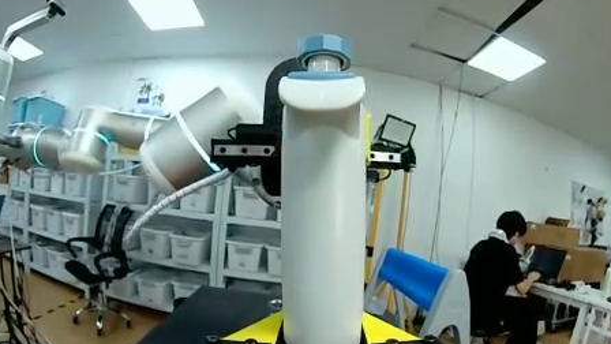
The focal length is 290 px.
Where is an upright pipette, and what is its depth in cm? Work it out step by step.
Pixel: (321, 245)
Edge pixels: (283, 280), (364, 280)
Span in the image = 364 - 283 = 81 px
Actual span ≈ 2.2 cm
Distance from the camera = focal length * actual span / span in the image = 290 * 2.2 / 81 = 7.9 cm
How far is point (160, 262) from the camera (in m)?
2.07
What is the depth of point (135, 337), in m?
1.64
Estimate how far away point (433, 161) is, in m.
2.84
